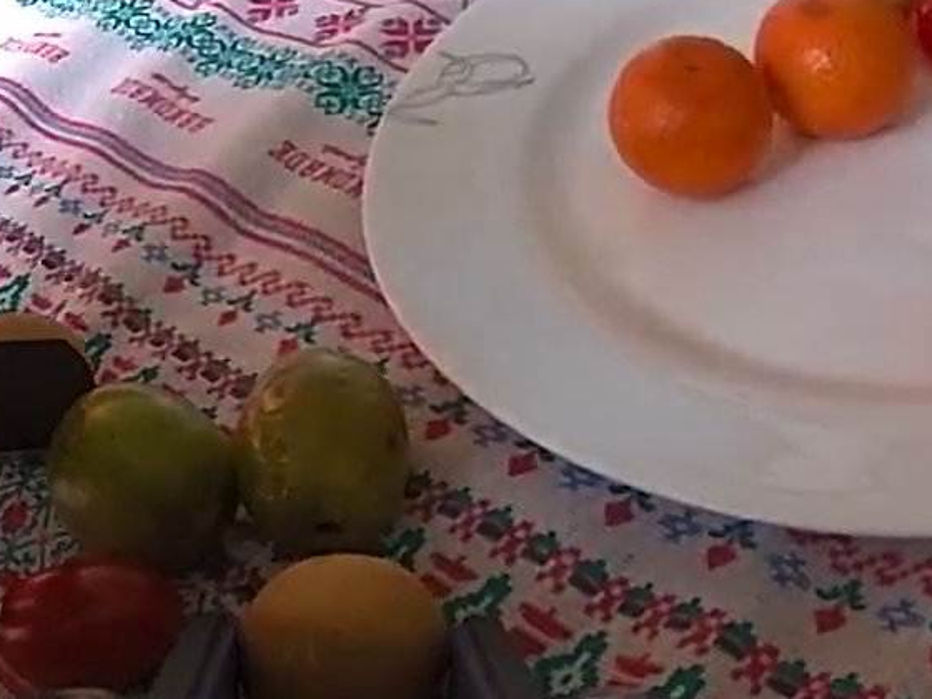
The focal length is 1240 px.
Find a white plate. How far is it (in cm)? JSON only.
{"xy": [781, 350], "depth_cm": 18.5}
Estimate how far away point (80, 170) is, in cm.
29.3
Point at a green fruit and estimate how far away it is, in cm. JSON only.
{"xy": [143, 478], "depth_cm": 18.7}
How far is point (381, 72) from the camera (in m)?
0.290
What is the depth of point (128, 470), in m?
0.188
